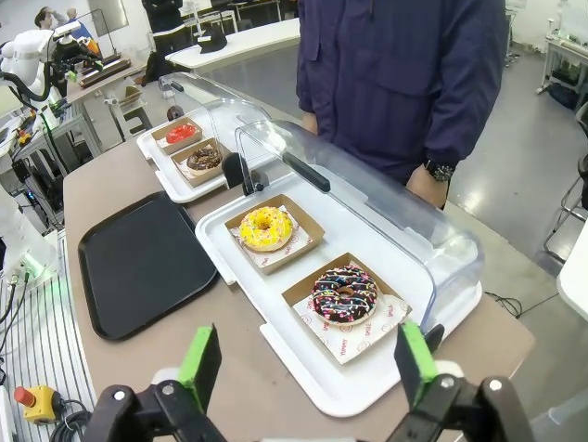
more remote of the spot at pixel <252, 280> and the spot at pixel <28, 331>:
the spot at pixel <28, 331>
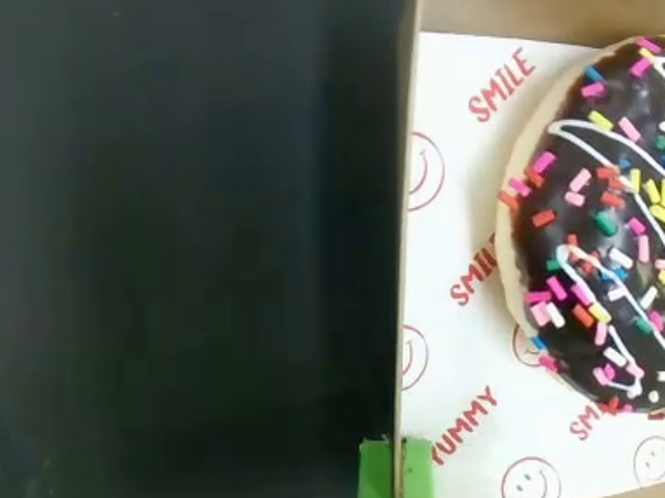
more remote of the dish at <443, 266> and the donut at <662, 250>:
the dish
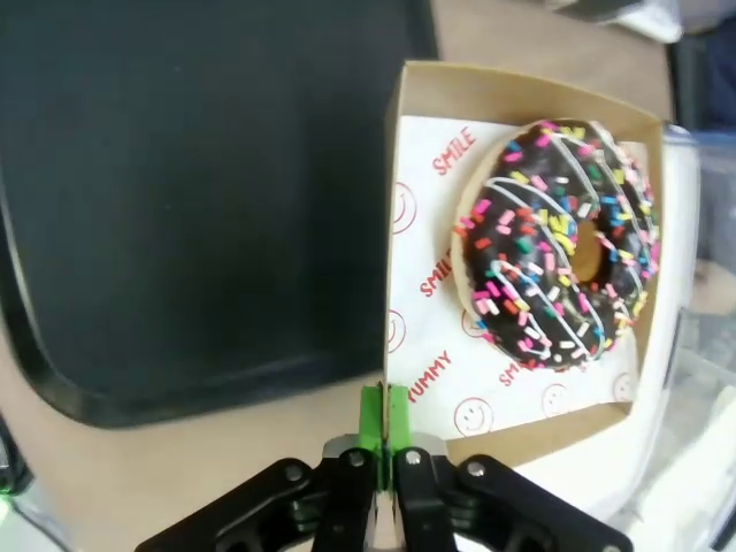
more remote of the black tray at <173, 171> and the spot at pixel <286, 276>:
the spot at pixel <286, 276>
